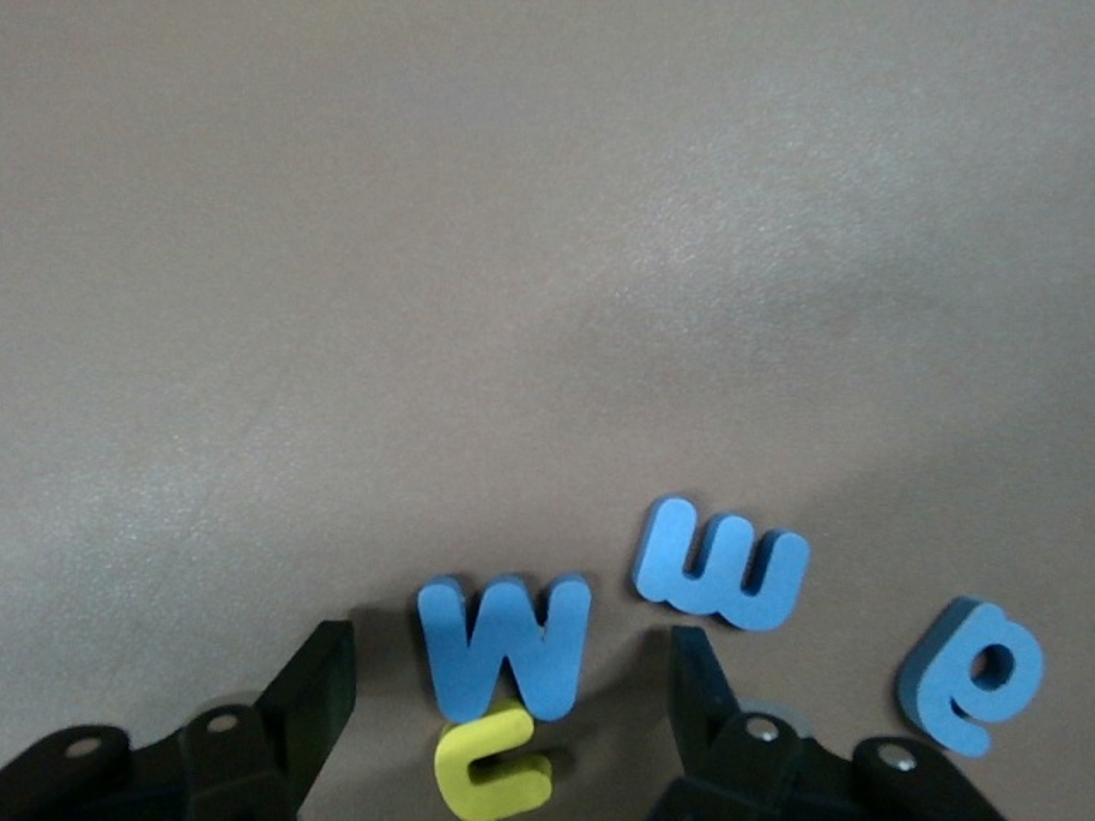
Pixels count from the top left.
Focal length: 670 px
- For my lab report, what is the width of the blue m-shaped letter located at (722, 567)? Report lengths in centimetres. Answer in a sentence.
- The breadth of the blue m-shaped letter located at (722, 567) is about 2.3 centimetres.
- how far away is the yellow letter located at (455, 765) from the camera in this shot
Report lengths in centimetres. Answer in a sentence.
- Looking through the camera, the yellow letter located at (455, 765) is about 14.8 centimetres away.
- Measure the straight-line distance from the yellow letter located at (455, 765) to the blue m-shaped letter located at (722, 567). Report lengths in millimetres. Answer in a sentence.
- A string stretched from the yellow letter located at (455, 765) to the blue m-shaped letter located at (722, 567) would measure 75 millimetres.
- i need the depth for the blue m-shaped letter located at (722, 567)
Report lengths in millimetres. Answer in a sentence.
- The distance from the camera to the blue m-shaped letter located at (722, 567) is 150 millimetres.
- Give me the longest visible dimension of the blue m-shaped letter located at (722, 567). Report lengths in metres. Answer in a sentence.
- Measured end to end, the blue m-shaped letter located at (722, 567) is approximately 0.038 metres.
